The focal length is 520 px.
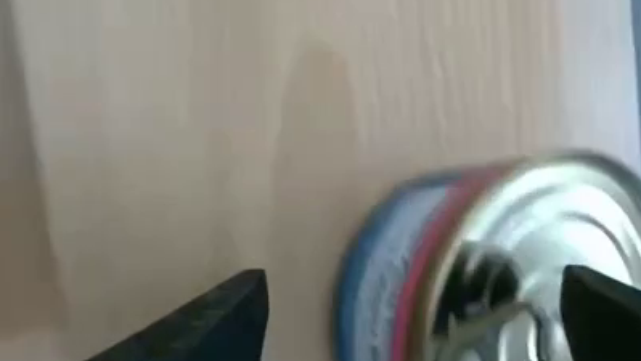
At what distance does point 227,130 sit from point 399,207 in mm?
48

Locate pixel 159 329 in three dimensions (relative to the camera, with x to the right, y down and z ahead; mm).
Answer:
(-24, 22, 79)

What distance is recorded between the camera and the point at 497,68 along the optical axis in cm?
16.8

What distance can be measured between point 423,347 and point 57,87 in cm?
9.4

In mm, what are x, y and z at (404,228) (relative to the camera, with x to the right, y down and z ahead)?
(21, 12, 127)

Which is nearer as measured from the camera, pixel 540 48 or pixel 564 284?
pixel 564 284

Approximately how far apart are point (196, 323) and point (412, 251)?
0.183 ft

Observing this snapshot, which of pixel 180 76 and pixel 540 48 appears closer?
pixel 180 76

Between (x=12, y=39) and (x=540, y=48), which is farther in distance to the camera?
(x=540, y=48)

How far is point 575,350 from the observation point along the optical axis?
94mm

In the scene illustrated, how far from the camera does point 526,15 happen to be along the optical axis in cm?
17.4

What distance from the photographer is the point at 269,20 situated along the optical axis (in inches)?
5.28

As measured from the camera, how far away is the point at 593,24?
0.188 m

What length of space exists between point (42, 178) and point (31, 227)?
1.0 cm

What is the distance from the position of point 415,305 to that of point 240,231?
46 mm

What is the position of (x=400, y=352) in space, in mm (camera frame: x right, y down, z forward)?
(18, 38, 111)

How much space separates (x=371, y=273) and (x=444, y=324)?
0.026m

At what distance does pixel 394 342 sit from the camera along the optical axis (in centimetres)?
11.4

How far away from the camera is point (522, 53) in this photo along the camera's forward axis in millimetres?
173

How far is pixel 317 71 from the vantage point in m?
0.140

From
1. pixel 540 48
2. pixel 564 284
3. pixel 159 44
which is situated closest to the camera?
pixel 564 284

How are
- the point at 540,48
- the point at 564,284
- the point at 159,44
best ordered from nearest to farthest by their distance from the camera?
the point at 564,284, the point at 159,44, the point at 540,48

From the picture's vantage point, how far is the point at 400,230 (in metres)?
0.127
